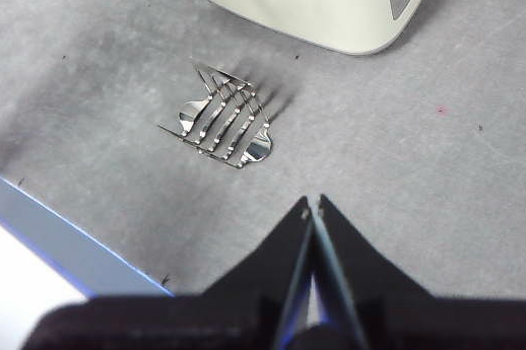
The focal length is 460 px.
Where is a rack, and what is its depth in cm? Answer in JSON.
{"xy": [223, 126], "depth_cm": 46.2}
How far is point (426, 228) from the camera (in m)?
0.375
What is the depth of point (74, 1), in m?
0.597
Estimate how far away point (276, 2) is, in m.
0.416
